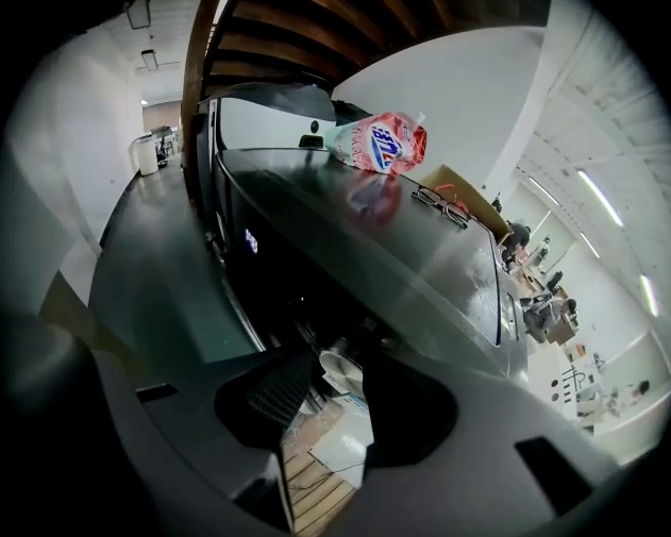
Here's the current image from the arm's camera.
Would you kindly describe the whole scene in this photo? This is a wide, fisheye-style view of an indoor space with white walls and long bright ceiling lights, with dark gripper fingers at the bottom. In the middle is a glossy dark surface holding a red and white plastic package, a pair of glasses and a cardboard box. A corridor with a dark floor runs off to the left, wooden slats are overhead, and the right side shows a cluttered work area.
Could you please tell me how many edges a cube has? Twelve edges
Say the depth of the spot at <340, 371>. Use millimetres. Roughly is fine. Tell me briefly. Looks like 128 mm.
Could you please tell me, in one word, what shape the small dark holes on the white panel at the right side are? Round
